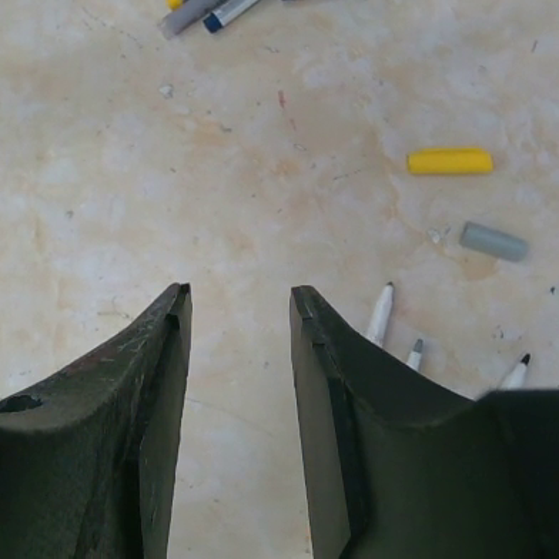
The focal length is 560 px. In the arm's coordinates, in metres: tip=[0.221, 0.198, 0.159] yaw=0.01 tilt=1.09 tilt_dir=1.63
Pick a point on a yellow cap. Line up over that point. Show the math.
Yellow cap: pixel (449, 161)
Where the gripper would land: (274, 320)
Offset right in the picture ≈ 0.092 m
Offset up in the picture ≈ 0.080 m
Picture right, in the arm's axes = (cos(yaw), sin(yaw)) = (cos(0.01), sin(0.01)) = (1.000, 0.010)
Picture up, in the arm's axes = (-sin(yaw), cos(yaw)) = (-0.010, 1.000)
Move = offset right × picture right + offset up × picture up = 0.092 × (1.000, 0.010) + 0.080 × (-0.010, 1.000) = (0.091, 0.081) m
New position = tip + move = (0.221, 0.198) + (0.091, 0.081) = (0.312, 0.279) m
Distance to move = √(0.091² + 0.081²) = 0.122 m
Lined up before moving (within 0.02 m)? 0.122 ≥ 0.02, so no
